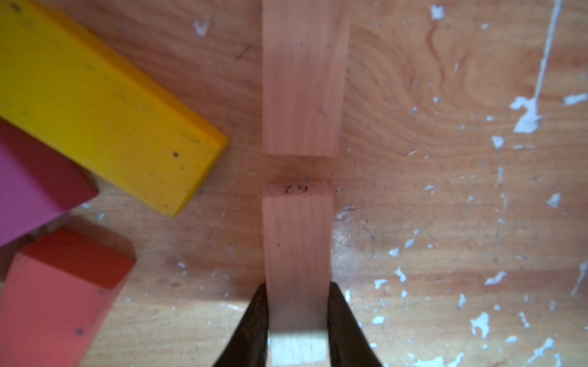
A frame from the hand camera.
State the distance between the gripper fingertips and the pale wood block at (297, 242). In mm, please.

37 mm

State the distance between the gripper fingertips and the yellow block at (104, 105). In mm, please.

96 mm

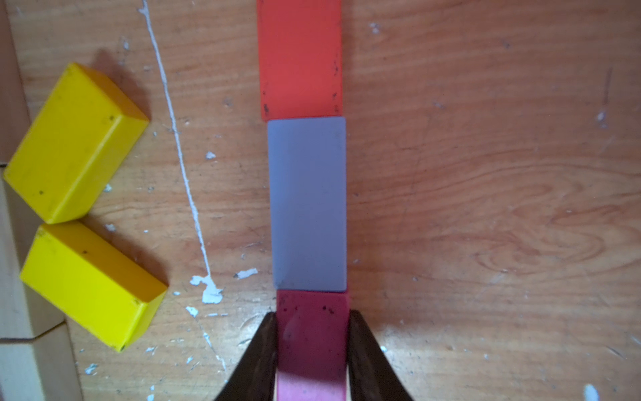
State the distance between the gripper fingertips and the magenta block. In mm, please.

13 mm

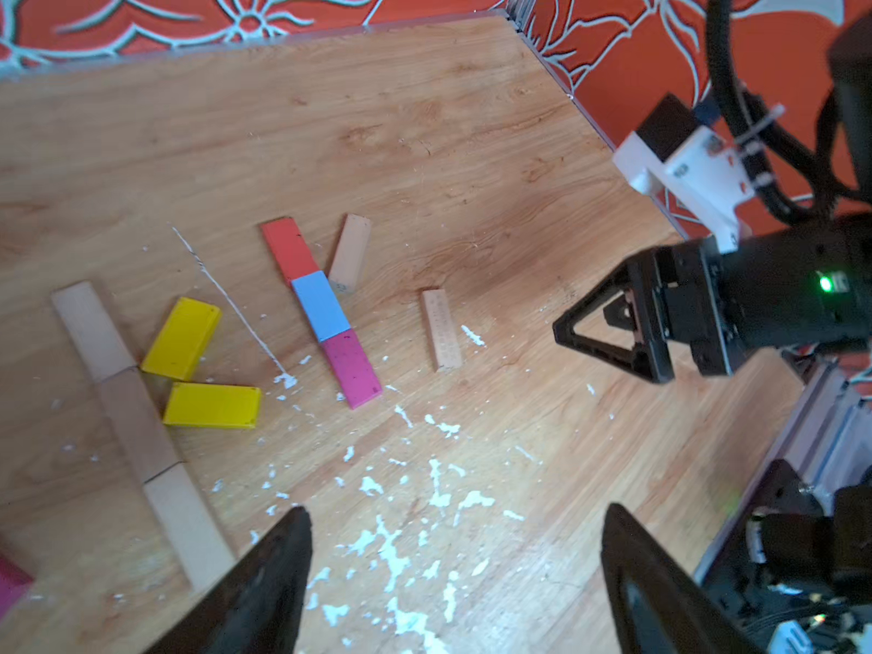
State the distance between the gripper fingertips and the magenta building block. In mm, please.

235 mm

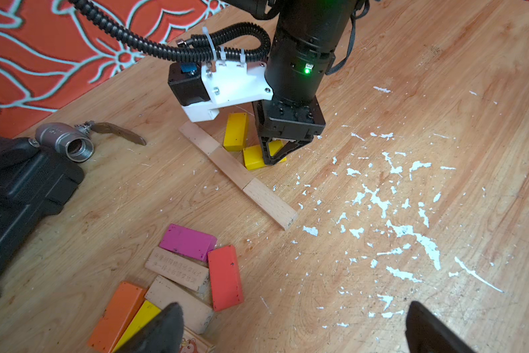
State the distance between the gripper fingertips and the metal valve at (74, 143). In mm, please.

428 mm

